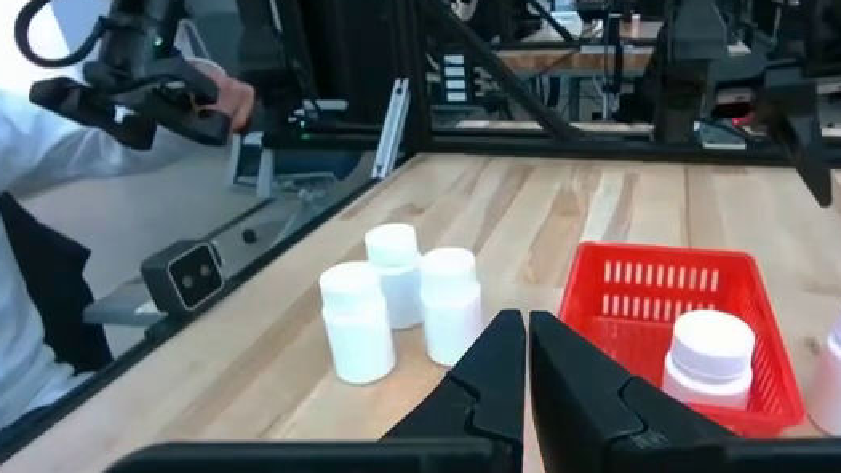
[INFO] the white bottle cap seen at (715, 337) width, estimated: 38 mm
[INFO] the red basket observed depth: 364 mm
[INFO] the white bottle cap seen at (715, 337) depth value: 256 mm
